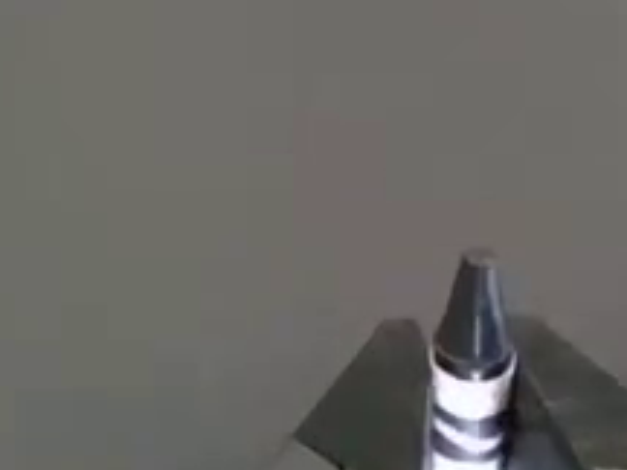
1. I'm wondering how far point (497,13) is from point (547,207). Answer in millimetres. Reply in plain English.
Roughly 63 millimetres.
2. Estimate depth: point (547,207). Answer in millimetres. Reply in plain English.
Roughly 274 millimetres.
3. Measure how far point (364,442) and point (236,288) are from each other. Answer in millimetres. Reply in plain English.
I get 187 millimetres.
4. How far does the camera sit from point (364,442), in millimetres? Reply in plain English.
Approximately 80 millimetres.
5. For this image, determine the depth of point (399,204). Answer in millimetres. Reply in plain English.
272 millimetres or so.
6. Camera distance of point (497,13), in millimetres? Reply in plain English.
I'd estimate 287 millimetres.
7. Can you estimate how far point (399,204) is from point (129,219), in millimetres? Reply in plain English.
I'd say 76 millimetres.
